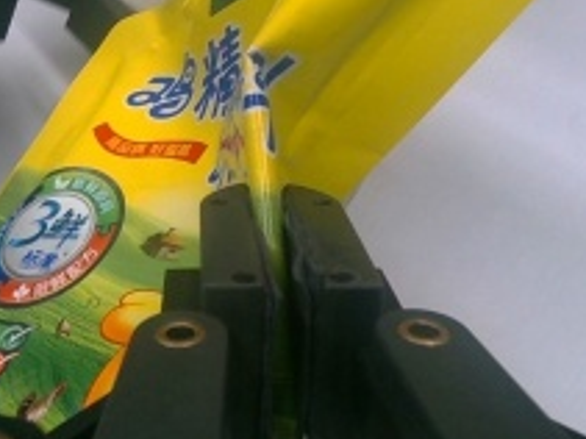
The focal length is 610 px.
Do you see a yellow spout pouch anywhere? yes
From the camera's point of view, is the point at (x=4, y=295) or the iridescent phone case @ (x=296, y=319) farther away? There isn't an iridescent phone case in this view.
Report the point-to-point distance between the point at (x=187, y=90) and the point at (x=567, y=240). Around 128 millimetres, point to point.
